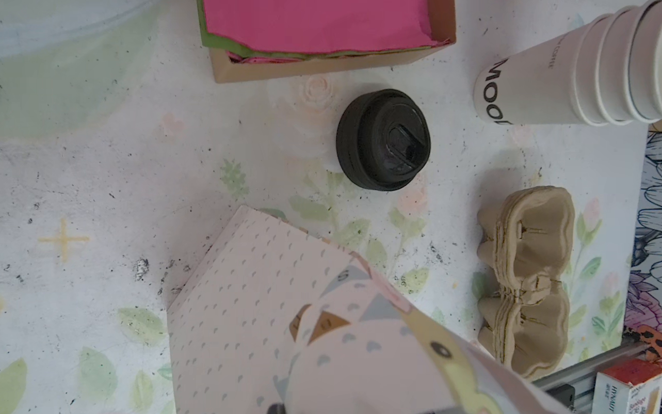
Q: What depth would a depth sensor at the camera report for pixel (x=0, y=261)?
A: 8.7 inches
B: 16.5 inches
A: A
Q: Which sits further from the lens, pixel (x=352, y=237) or pixel (x=272, y=78)?
A: pixel (x=272, y=78)
B: pixel (x=352, y=237)
A: B
Q: I need the actual distance from pixel (x=272, y=78) to pixel (x=0, y=261), not the on-screen one.
A: 9.8 inches
B: 2.1 inches
C: 1.0 inches
D: 4.6 inches
A: A
Q: Determine the distance from pixel (x=632, y=102) to pixel (x=352, y=237).
A: 5.1 inches
B: 2.7 inches
C: 9.7 inches
A: C
Q: If I'm looking through this camera, how far away is pixel (x=632, y=102)?
A: 22.3 inches
B: 12.2 inches
A: B
Q: From this vantage point, how far off is pixel (x=529, y=20)?
A: 38.2 inches
B: 8.7 inches
C: 18.2 inches
D: 80.1 inches
A: C
Q: What depth would a depth sensor at the camera report for pixel (x=21, y=35)?
A: 19.1 inches
B: 4.0 inches
C: 8.7 inches
D: 41.9 inches
A: C
Q: Looking at this photo, what's the depth of pixel (x=472, y=49)?
A: 32.2 inches
B: 62.2 inches
C: 16.6 inches
A: C
